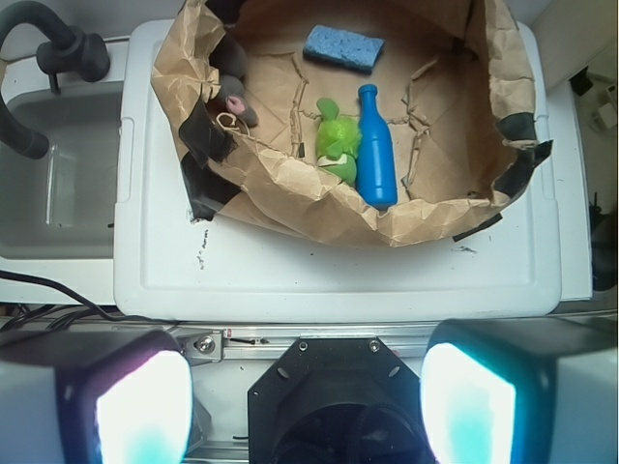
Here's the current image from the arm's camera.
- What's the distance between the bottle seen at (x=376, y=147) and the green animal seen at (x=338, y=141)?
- 3.6 cm
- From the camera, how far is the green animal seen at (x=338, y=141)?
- 25.6 cm
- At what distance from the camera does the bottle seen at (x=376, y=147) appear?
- 26.8 cm
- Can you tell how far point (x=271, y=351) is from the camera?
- 27.5 cm
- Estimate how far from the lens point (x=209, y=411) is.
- 27.5 cm
